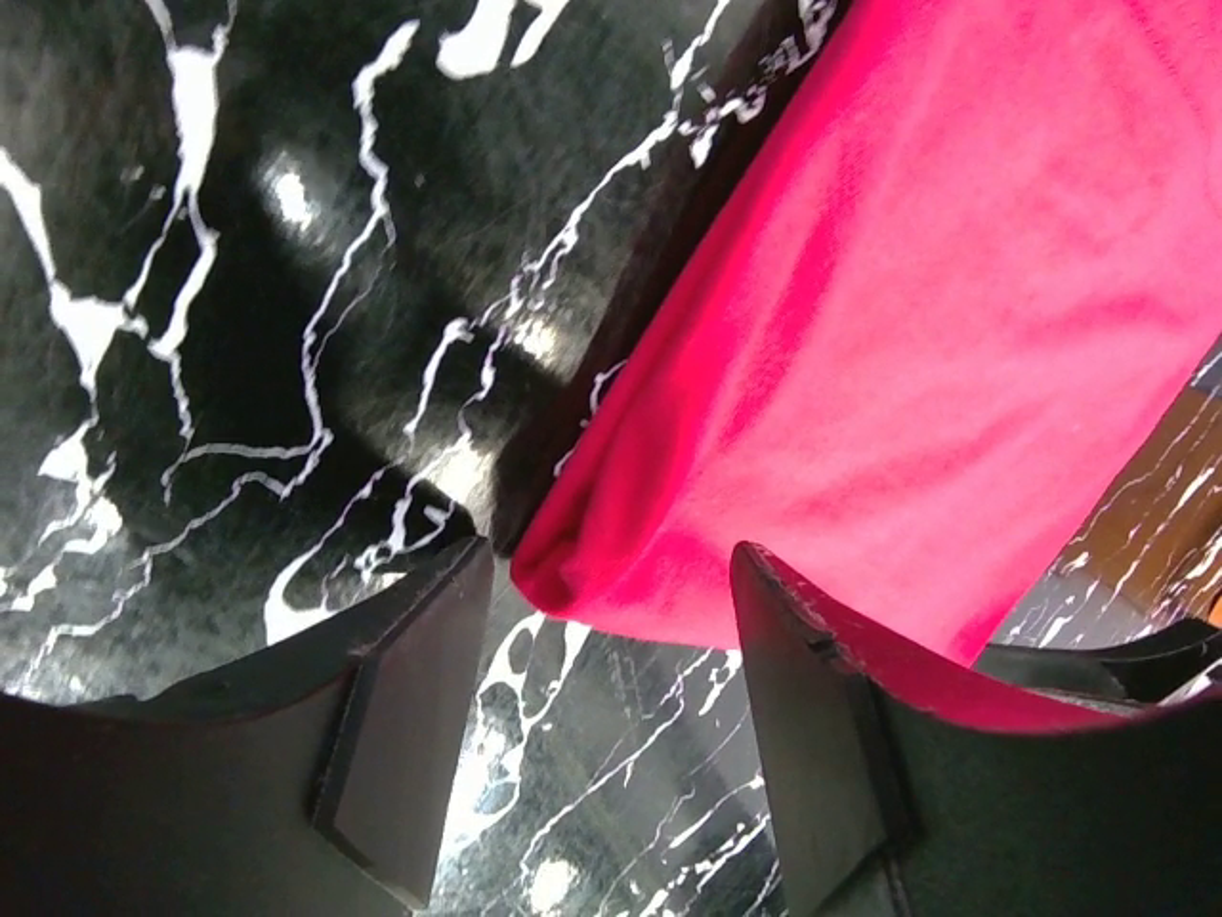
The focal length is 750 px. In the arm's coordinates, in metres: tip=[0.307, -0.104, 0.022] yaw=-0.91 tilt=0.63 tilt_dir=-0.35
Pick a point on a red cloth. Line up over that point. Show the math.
Red cloth: pixel (944, 306)
Where the gripper would land: (604, 561)
Gap right in the picture: about 0.097 m
Gap up in the picture: about 0.035 m
Picture right, in the arm's axes = (cos(yaw), sin(yaw)) = (cos(-0.91), sin(-0.91)) = (0.614, -0.790)
Picture up, in the arm's axes = (-sin(yaw), cos(yaw)) = (0.790, 0.614)
Move = gap right * picture right + gap up * picture up = 0.097 * (0.614, -0.790) + 0.035 * (0.790, 0.614) = (0.087, -0.055) m
New position = tip + move = (0.307, -0.104) + (0.087, -0.055) = (0.394, -0.159) m
Length of the move = sqrt(0.087^2 + (-0.055)^2) = 0.103 m
Lined up before moving (within 0.02 m)? 0.103 >= 0.02, so no
